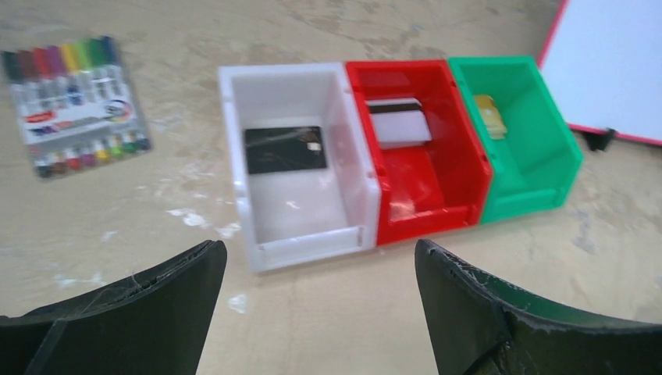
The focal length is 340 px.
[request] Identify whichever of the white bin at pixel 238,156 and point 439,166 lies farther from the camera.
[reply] Point 439,166 is the more distant one.
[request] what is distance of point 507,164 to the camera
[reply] Looks like 16.9 inches.
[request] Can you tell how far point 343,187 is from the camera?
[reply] It's about 13.9 inches away.
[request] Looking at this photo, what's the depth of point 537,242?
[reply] I'd say 15.8 inches.
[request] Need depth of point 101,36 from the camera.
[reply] The depth is 14.7 inches.
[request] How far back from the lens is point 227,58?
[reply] 15.7 inches or so.
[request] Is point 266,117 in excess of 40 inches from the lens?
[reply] no
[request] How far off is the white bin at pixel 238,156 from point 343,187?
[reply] Estimated: 4.7 inches.
